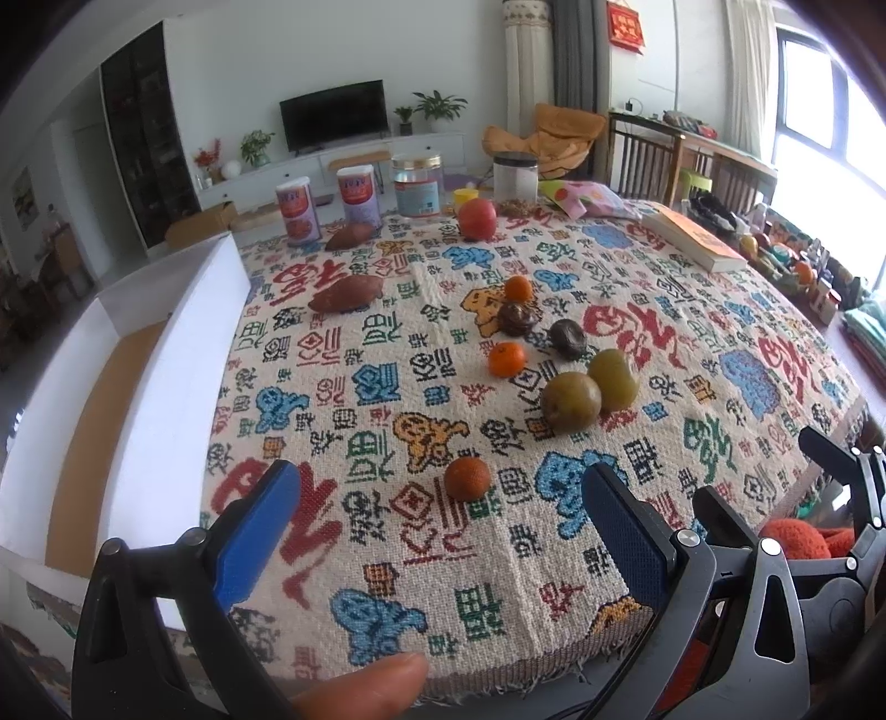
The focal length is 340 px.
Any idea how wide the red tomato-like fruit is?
0.060 m

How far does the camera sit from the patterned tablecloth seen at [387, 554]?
0.204 m

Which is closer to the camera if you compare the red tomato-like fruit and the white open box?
the white open box

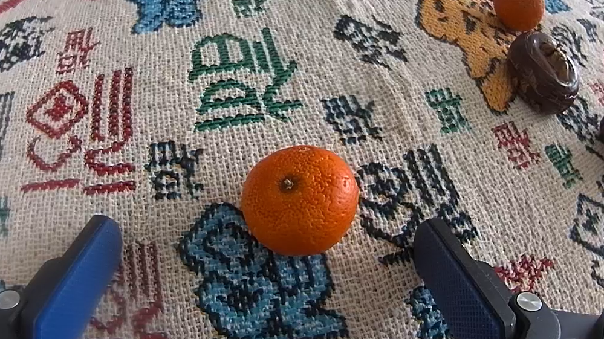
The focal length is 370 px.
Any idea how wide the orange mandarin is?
0.033 m

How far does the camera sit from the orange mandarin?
0.096 m

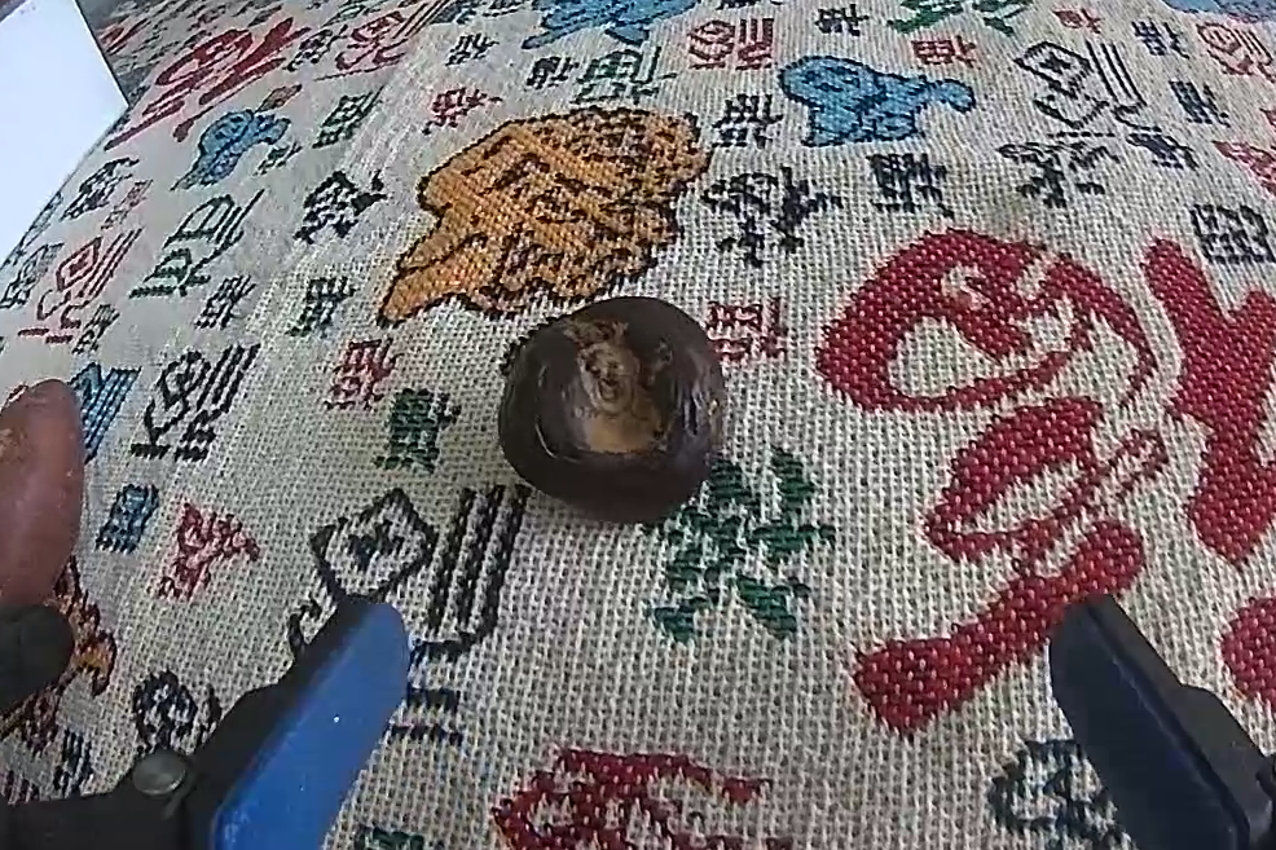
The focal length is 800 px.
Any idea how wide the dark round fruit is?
0.041 m

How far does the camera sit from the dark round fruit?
0.139 m

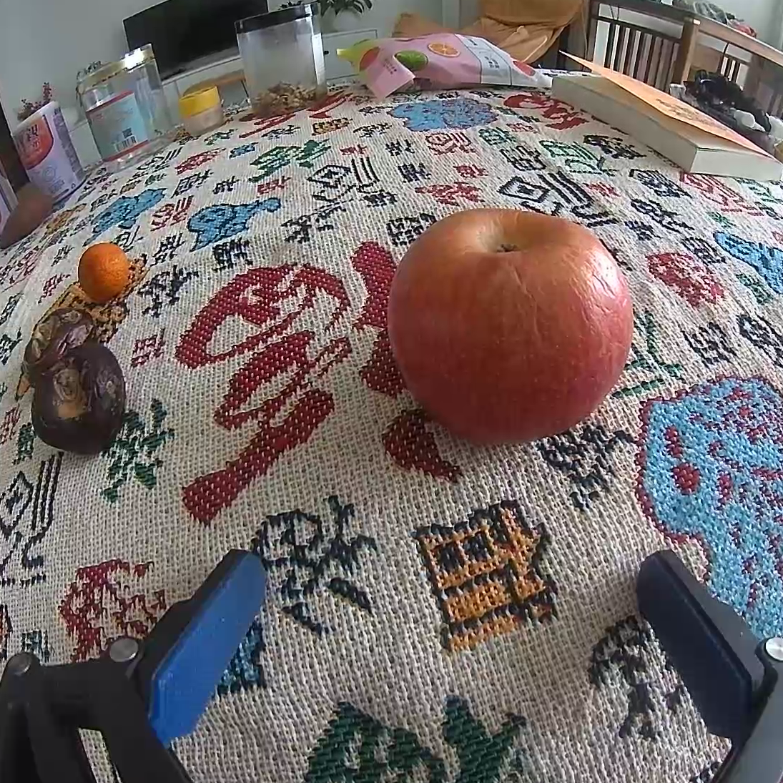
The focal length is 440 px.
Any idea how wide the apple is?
0.061 m

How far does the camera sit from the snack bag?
0.311 m

